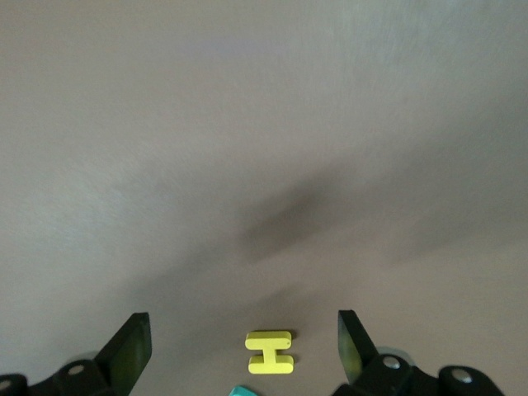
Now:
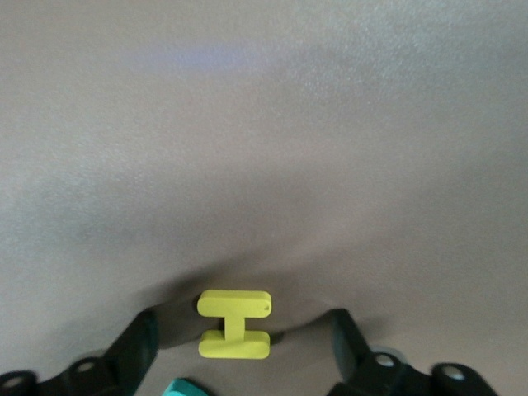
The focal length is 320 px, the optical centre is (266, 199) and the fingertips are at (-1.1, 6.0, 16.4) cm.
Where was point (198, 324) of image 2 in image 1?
[246, 353]
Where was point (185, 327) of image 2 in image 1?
[237, 354]
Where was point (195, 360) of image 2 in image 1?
[247, 375]
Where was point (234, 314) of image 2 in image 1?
[268, 347]
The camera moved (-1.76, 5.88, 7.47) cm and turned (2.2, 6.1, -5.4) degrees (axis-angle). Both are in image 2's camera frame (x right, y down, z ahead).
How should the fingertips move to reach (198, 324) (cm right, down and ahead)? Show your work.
Same point in image 1: (246, 353)
Lens distortion: small
With the camera's turn undone = (246, 353) rotated by (-2.2, -6.1, 5.4) degrees = (195, 367)
Parallax in y = 367 - 324 = 43 px
Pixels from centre = 367 - 199 = 168 px
Depth = (focal length * move down - pixels from centre * move ahead) / parallax = (320 * 5.88 - 168 * 7.47) / 43 = (1881.6 - 1254.96) / 43 = 626.64 / 43 = 14.6 cm
Right of the camera = (x - centre x) * depth / focal length = (198 - 266) * 14.6 / 320 = -3.1 cm
Down from the camera = (y - centre y) * depth / focal length = (324 - 199) * 14.6 / 320 = 5.7 cm
Offset = (right, down, depth) - fingertips = (-3.1, 5.7, 14.6) - (-1.1, 6.0, 16.4) = (-2.0, -0.3, -1.8) cm
Between the fingers? maybe
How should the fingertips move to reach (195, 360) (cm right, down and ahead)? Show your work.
Same point in image 1: (247, 375)
Lens distortion: small
With the camera's turn undone = (247, 375) rotated by (-2.2, -6.1, 5.4) degrees = (194, 390)
Parallax in y = 390 - 360 = 30 px
Pixels from centre = 390 - 199 = 191 px
Depth = (focal length * move down - pixels from centre * move ahead) / parallax = (320 * 5.88 - 191 * 7.47) / 30 = (1881.6 - 1426.77) / 30 = 454.83 / 30 = 15.2 cm
Right of the camera = (x - centre x) * depth / focal length = (195 - 266) * 15.2 / 320 = -3.4 cm
Down from the camera = (y - centre y) * depth / focal length = (360 - 199) * 15.2 / 320 = 7.6 cm
Offset = (right, down, depth) - fingertips = (-3.4, 7.6, 15.2) - (-1.1, 6.0, 16.4) = (-2.3, 1.6, -1.2) cm
Between the fingers? maybe
